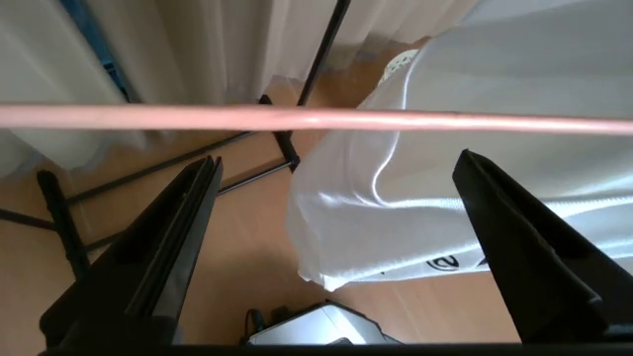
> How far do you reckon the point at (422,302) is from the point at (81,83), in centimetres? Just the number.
128.6
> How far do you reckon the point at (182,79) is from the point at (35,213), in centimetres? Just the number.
63.2
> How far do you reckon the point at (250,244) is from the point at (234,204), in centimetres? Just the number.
15.8
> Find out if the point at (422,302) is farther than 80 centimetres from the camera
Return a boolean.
true
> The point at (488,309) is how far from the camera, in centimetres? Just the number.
123.1
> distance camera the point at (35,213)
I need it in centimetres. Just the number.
101.0
